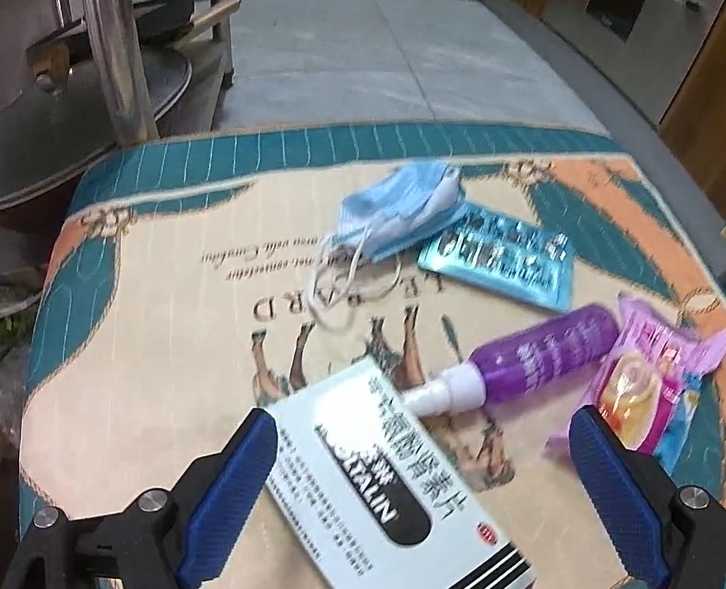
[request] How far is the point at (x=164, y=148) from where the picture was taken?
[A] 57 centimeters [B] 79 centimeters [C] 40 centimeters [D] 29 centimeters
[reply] [D] 29 centimeters
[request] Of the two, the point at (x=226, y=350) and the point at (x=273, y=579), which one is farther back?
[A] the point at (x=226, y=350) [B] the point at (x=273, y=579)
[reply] [A] the point at (x=226, y=350)
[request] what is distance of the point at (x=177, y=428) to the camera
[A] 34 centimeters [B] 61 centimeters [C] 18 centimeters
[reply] [C] 18 centimeters
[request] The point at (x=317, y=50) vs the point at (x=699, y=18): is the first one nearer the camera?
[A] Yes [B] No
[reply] [B] No
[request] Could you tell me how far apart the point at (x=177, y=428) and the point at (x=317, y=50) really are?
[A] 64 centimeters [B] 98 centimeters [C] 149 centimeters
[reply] [B] 98 centimeters
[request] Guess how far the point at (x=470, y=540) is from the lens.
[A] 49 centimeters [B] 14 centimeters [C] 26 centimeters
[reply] [B] 14 centimeters
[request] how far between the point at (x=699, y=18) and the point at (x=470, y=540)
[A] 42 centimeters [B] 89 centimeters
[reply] [B] 89 centimeters
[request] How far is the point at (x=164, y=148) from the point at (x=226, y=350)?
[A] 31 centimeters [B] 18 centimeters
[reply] [B] 18 centimeters
